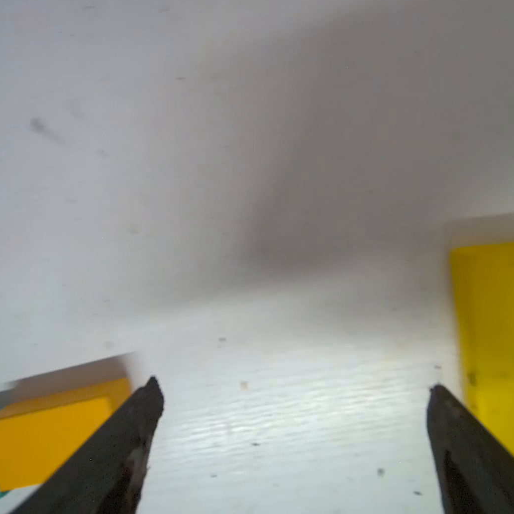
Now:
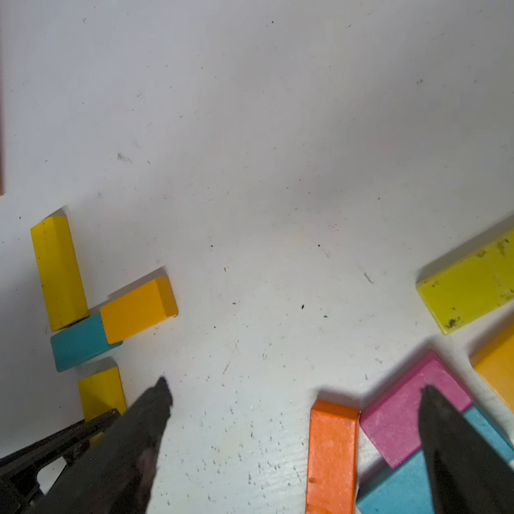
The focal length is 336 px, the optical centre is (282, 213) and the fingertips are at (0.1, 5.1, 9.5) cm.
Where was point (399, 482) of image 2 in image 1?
out of view
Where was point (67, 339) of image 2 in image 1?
out of view
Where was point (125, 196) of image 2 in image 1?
[45, 207]
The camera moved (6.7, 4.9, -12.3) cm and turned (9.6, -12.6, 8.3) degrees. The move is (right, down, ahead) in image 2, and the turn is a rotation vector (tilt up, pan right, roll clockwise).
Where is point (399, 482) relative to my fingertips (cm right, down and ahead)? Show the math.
Same point in image 1: out of view, so can't triangulate
Depth ≈ 19.2 cm
Right of the camera ≈ 6.7 cm
Down from the camera ≈ 14.4 cm
From the fingertips = (right, down, depth) − fingertips = (6.7, 14.4, 19.2) − (0.1, 5.1, 9.5) = (6.6, 9.3, 9.7) cm
Is that point where the fingertips would close? no
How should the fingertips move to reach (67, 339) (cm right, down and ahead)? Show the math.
Same point in image 1: out of view, so can't triangulate
Depth ≈ 27.4 cm
Right of the camera ≈ -17.6 cm
Down from the camera ≈ 9.6 cm
From the fingertips = (right, down, depth) − fingertips = (-17.6, 9.6, 27.4) − (0.1, 5.1, 9.5) = (-17.7, 4.5, 17.9) cm
Is that point where the fingertips would close? no
